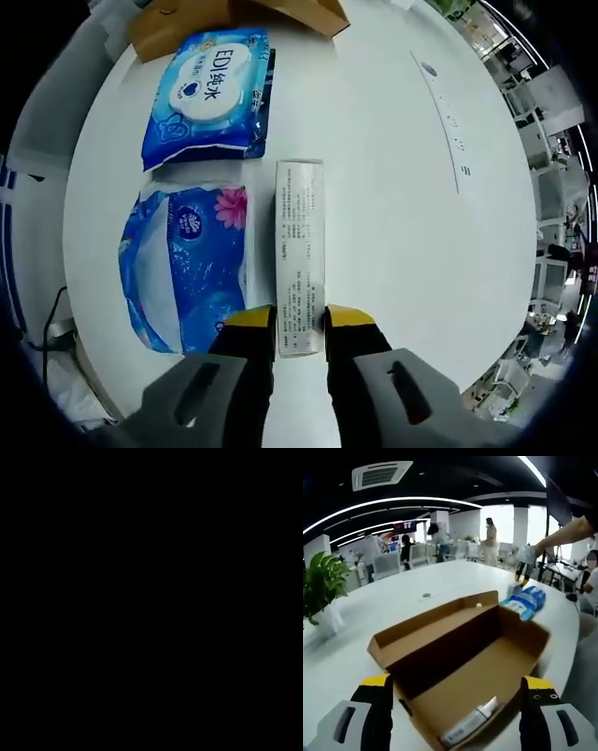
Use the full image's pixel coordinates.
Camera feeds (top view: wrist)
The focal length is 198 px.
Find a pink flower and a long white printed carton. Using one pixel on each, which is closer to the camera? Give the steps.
Pink flower: at (230, 208), depth ≈ 12.7 cm
Long white printed carton: at (300, 252), depth ≈ 10.5 cm
Compare the depths: 10.5 < 12.7
Answer: long white printed carton
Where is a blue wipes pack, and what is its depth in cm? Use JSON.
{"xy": [211, 94], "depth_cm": 13.2}
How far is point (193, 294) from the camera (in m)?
0.102
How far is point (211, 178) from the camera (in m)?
0.162
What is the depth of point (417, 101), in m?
0.208
